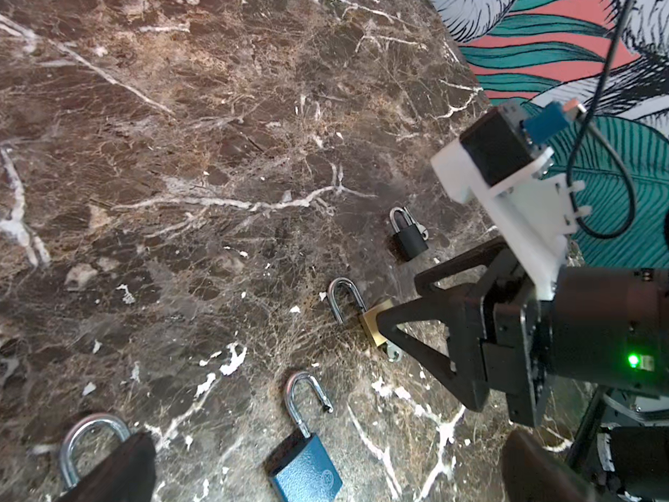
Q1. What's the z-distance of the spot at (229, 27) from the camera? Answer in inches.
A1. 13.3 in or so.

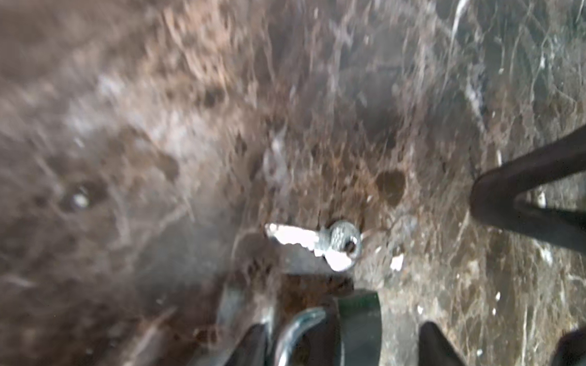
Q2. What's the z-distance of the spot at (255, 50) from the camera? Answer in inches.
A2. 4.7 in or so.

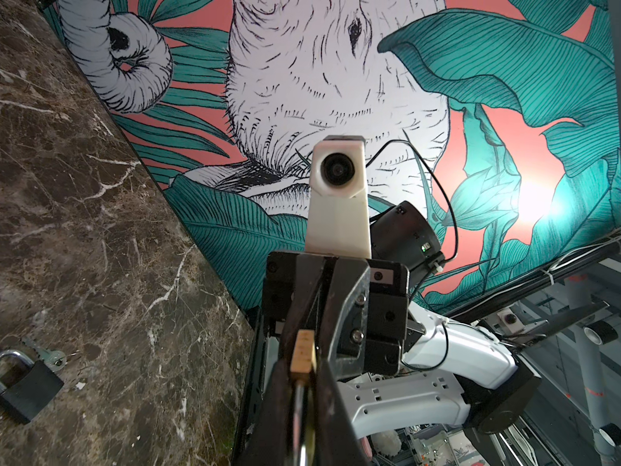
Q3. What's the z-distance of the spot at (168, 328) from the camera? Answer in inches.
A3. 14.4 in or so.

